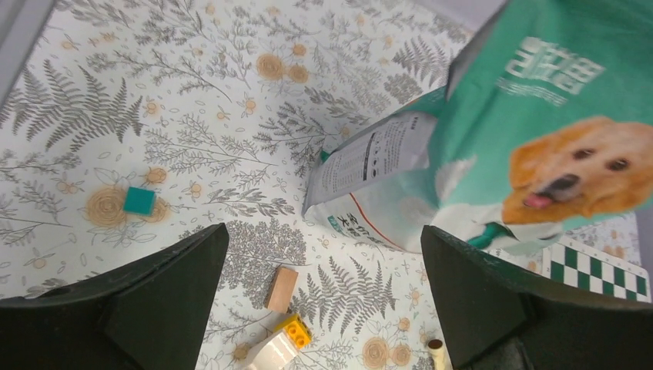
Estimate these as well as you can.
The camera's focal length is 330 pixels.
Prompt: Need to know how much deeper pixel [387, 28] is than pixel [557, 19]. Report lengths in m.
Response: 0.395

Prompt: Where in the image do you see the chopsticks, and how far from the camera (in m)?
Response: not in frame

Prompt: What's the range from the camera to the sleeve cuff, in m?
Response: not visible

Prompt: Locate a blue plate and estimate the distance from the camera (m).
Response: not in frame

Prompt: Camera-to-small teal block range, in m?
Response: 0.343

